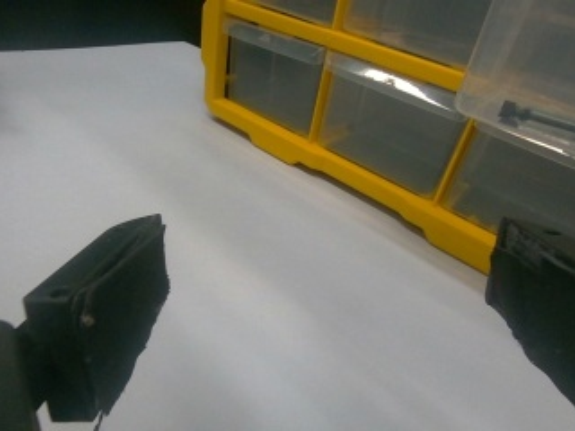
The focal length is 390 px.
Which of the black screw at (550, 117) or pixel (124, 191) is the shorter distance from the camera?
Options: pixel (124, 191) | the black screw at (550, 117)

the black screw at (550, 117)

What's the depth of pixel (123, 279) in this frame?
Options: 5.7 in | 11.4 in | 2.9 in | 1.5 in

2.9 in

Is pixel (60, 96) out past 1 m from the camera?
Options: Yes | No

No

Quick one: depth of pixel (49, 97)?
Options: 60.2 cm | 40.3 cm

40.3 cm

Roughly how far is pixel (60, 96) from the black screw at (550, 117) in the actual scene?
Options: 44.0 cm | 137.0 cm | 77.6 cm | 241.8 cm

44.0 cm

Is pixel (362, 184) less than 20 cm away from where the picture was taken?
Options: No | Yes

No

